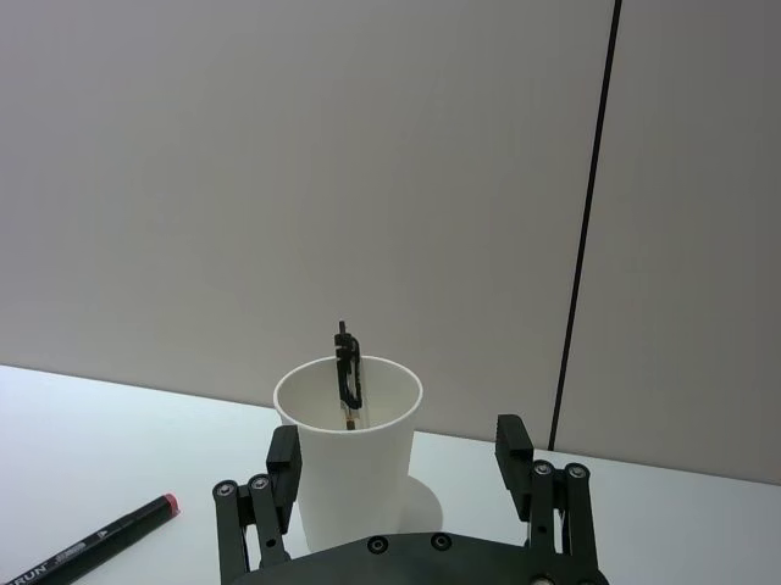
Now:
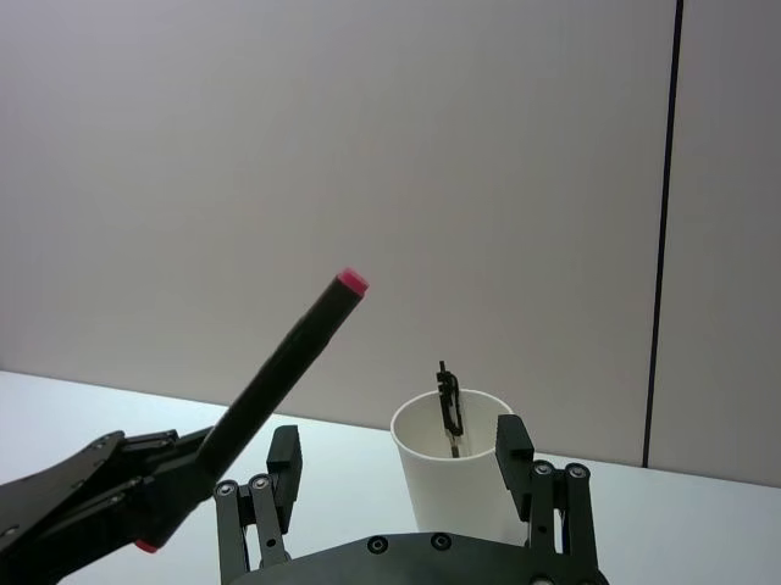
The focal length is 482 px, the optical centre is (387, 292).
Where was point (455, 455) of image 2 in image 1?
[351, 428]
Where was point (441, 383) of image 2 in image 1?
[339, 347]
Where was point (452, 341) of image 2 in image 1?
[356, 307]
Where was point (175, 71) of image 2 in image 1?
out of view
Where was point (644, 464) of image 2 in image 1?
[550, 447]
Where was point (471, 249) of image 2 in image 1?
[385, 199]
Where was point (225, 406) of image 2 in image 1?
[82, 377]
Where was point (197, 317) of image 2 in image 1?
[50, 266]
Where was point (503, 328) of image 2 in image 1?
[414, 294]
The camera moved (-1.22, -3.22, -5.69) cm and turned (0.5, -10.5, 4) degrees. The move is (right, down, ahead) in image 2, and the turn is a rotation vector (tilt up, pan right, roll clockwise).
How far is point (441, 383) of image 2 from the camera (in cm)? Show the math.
In image 1: (339, 347)
Lens distortion: small
Without the rotation = (339, 347) rotated by (-0.5, 10.5, -4) degrees = (432, 351)
Parallax in y = 351 - 383 = -32 px
Pixels from centre = 351 - 292 = 59 px
Depth = (focal length * move down - pixels from centre * move ahead) / parallax = (482 * (-3.22) - 59 * (-5.69)) / (-32) = (-1552.04 - (-335.71)) / (-32) = -1216.33 / (-32) = 38.0 cm
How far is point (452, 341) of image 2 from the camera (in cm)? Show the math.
In image 1: (356, 307)
Lens distortion: small
Without the rotation = (356, 307) rotated by (-0.5, 10.5, -4) degrees = (446, 310)
Parallax in y = 310 - 341 = -31 px
Pixels from centre = 310 - 292 = 18 px
Depth = (focal length * move down - pixels from centre * move ahead) / parallax = (482 * (-3.22) - 18 * (-5.69)) / (-31) = (-1552.04 - (-102.42)) / (-31) = -1449.62 / (-31) = 46.8 cm
